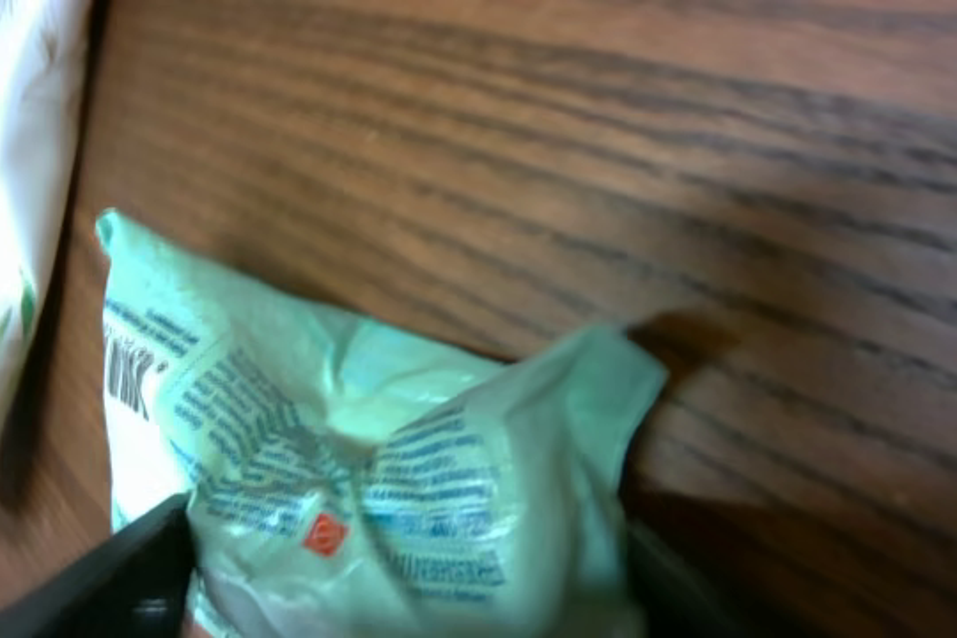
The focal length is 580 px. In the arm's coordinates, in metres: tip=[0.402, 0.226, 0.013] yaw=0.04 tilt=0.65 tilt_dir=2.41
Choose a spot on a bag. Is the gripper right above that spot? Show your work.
Bag: pixel (397, 466)
Spot straight below the gripper: (393, 527)
Gap right in the picture ~ 0.008 m
Gap up in the picture ~ 0.014 m
Picture right, in the arm's axes = (cos(yaw), sin(yaw)) = (cos(0.04), sin(0.04)) = (0.999, 0.040)
Picture up, in the arm's axes = (-sin(yaw), cos(yaw)) = (-0.040, 0.999)
Move = gap right * picture right + gap up * picture up = 0.008 * (0.999, 0.040) + 0.014 * (-0.040, 0.999) = (0.007, 0.014) m
Target = tip + move = (0.402, 0.226) + (0.007, 0.014) = (0.409, 0.240) m
Distance to move = sqrt(0.007**2 + 0.014**2) = 0.016 m
Lined up (within 0.02 m)? 0.016 < 0.02, so yes
